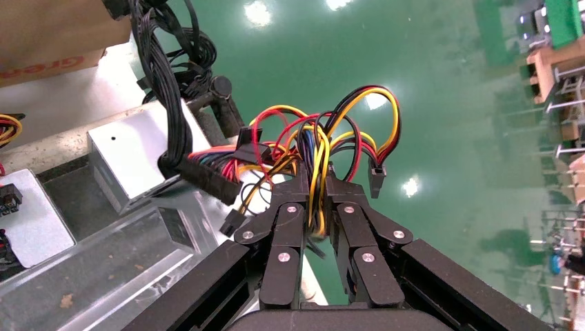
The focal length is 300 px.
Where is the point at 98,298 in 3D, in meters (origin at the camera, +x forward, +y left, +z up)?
(0.304, 0.200, -0.132)

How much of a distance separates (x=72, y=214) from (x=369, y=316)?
0.330 metres

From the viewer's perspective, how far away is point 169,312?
0.236 feet

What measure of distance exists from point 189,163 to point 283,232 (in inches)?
5.81

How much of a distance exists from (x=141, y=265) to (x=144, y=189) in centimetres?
15.1

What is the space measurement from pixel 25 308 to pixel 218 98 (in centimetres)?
26.7

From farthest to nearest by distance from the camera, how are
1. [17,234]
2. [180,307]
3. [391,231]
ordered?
[17,234], [391,231], [180,307]

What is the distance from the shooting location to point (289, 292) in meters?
0.077

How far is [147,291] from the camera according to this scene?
0.332m

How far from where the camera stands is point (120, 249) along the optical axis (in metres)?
0.320

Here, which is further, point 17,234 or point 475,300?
point 17,234

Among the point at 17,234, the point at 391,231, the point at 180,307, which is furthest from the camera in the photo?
the point at 17,234

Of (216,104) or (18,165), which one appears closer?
(18,165)

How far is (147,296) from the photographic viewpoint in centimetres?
33.2

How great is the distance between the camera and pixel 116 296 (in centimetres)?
31.3

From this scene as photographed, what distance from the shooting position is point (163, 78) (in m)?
0.223

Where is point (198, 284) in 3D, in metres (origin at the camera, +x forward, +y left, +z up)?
(0.081, 0.026, -0.031)

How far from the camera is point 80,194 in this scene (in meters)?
0.301

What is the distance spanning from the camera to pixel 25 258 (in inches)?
7.01

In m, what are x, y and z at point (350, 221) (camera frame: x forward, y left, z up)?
(0.107, -0.020, -0.019)

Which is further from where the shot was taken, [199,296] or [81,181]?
[81,181]

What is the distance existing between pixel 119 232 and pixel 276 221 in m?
0.280

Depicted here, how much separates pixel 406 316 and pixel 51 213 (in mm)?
217
